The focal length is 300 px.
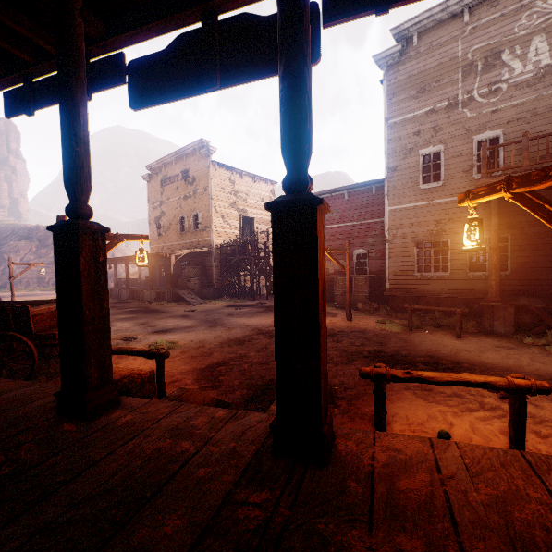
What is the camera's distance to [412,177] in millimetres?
13371

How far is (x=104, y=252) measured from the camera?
8.95ft

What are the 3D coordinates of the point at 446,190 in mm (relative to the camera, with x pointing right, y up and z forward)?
(7226, 3629, 12523)

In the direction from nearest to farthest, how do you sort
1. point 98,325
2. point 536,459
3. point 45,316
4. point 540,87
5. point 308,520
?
point 308,520, point 536,459, point 98,325, point 45,316, point 540,87

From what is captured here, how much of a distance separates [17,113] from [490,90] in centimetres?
1479

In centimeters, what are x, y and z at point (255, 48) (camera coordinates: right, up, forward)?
(-18, 204, 272)

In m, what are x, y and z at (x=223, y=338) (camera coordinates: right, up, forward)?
(-1.74, -2.10, 9.79)

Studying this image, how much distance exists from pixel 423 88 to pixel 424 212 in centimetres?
537

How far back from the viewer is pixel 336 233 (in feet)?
62.7

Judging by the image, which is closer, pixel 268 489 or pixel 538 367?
pixel 268 489

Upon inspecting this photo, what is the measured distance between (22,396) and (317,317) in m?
3.20

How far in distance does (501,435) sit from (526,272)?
9866 millimetres

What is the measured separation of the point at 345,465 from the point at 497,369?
20.2 feet

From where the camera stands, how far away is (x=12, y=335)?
5850 millimetres

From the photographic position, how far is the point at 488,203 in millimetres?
11602

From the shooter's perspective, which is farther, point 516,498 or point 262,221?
point 262,221

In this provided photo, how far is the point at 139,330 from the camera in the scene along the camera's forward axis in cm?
1174

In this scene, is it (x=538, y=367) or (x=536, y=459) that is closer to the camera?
(x=536, y=459)

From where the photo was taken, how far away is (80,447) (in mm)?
2056

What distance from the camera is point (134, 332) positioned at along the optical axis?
37.2 feet

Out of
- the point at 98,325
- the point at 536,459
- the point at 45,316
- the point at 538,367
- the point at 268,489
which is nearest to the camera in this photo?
the point at 268,489

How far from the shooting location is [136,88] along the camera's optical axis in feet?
10.4

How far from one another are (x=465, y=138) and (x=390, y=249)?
526cm
